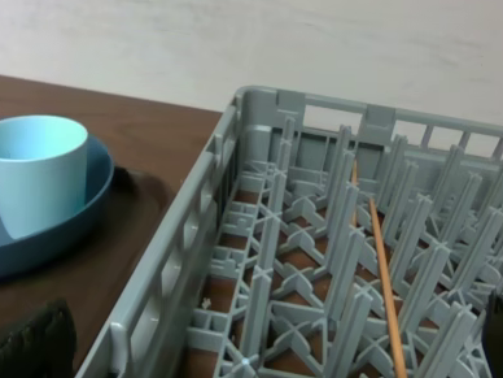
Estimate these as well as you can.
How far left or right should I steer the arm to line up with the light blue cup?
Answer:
Left 19.4 cm
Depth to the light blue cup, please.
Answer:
33.6 cm
